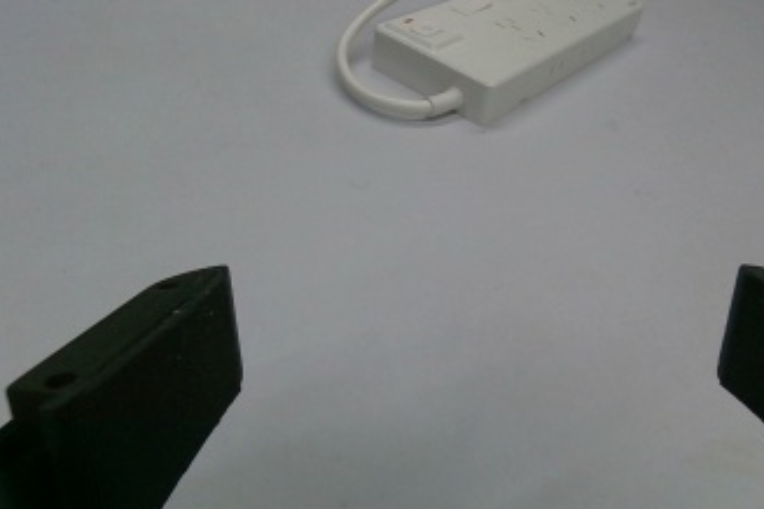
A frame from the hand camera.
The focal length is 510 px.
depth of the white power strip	285 mm
